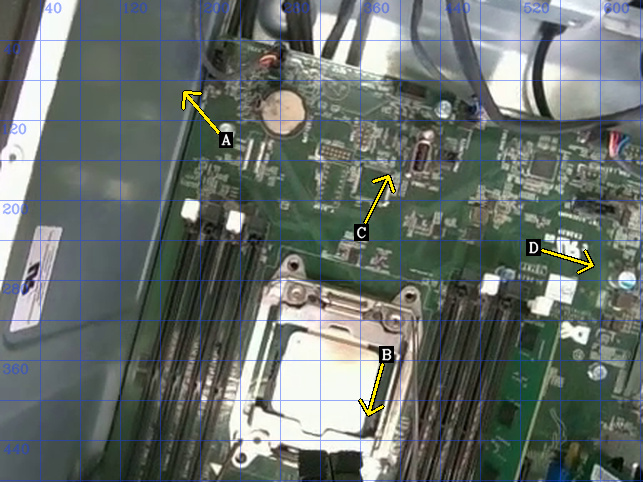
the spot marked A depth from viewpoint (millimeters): 251
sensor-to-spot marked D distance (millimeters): 271
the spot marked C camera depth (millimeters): 270
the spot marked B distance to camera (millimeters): 264
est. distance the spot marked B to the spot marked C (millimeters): 110
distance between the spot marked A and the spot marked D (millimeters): 201
